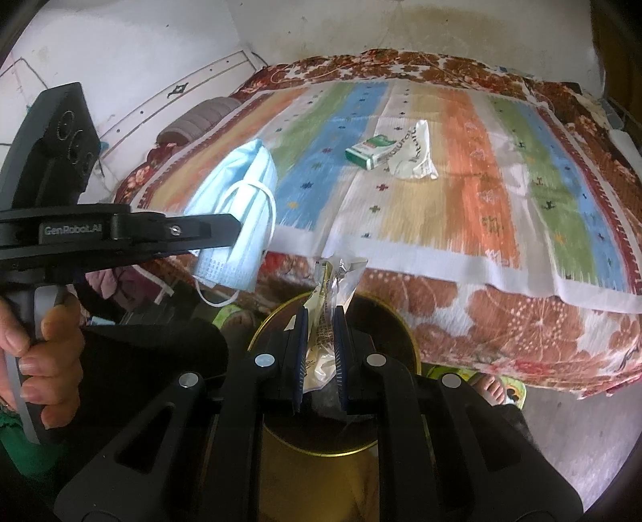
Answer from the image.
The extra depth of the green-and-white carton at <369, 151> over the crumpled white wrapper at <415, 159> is 2.4 in.
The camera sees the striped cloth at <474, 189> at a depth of 14.3 in.
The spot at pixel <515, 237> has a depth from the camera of 11.3 in.
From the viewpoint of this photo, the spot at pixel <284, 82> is 41.2 in away.
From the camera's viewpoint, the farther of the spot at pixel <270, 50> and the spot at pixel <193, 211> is the spot at pixel <270, 50>.
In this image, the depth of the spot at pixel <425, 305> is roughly 11.9 in.
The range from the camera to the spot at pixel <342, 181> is 17.2 in.
